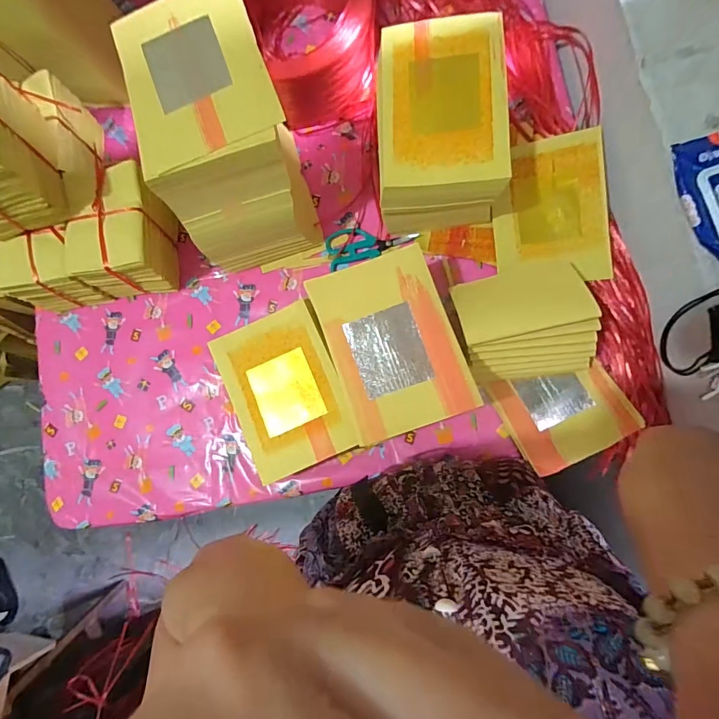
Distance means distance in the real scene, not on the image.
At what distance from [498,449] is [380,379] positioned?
0.747 ft

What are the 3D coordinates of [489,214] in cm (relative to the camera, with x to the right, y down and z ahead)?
(20.5, -22.9, 65.3)

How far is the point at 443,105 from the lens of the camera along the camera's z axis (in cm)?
52.8

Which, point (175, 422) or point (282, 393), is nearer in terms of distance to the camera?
point (282, 393)

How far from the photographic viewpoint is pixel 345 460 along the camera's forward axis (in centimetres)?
64.3

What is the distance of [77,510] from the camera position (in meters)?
0.66

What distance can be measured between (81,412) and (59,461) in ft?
0.29

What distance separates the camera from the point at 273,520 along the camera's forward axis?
54.98 inches

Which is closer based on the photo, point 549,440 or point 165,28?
point 165,28

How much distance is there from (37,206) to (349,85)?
1.682ft

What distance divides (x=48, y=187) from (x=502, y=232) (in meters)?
0.67

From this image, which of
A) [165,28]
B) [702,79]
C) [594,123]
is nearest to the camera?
[165,28]

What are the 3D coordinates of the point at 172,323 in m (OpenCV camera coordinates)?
(-0.325, -0.062, 0.692)

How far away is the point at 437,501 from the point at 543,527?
0.11m

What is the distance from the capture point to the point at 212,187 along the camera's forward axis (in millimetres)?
502

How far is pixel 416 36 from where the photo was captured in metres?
0.54

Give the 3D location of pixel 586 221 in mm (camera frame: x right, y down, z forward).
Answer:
(341, -208, 627)

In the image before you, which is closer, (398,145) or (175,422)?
(398,145)

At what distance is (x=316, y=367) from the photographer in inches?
23.42

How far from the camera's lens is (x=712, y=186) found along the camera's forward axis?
496 mm

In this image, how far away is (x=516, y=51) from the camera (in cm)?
67.5

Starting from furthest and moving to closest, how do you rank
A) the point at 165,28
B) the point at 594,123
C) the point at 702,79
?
the point at 594,123, the point at 702,79, the point at 165,28

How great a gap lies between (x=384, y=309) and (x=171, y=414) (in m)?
0.41
